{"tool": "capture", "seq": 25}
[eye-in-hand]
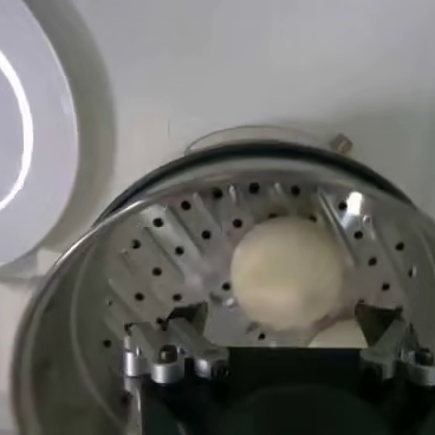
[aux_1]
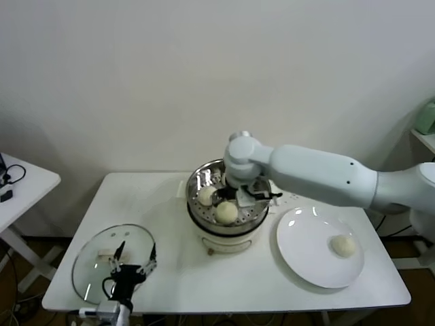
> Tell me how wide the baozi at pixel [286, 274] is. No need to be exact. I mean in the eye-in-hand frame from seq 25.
~3 inches.
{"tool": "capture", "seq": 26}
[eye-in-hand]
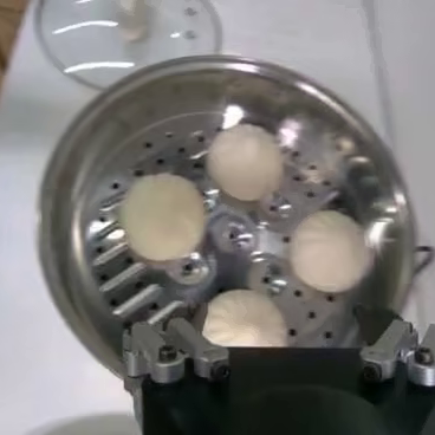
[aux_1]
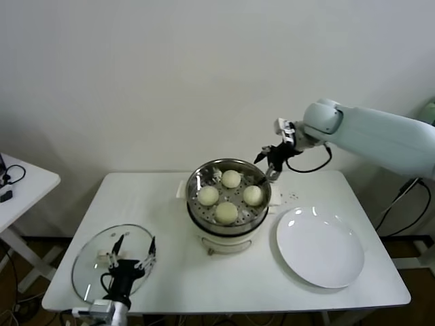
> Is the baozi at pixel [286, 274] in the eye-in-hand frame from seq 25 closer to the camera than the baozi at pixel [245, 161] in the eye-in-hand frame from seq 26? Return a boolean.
True
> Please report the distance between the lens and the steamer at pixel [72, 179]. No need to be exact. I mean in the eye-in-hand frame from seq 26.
~12 inches.
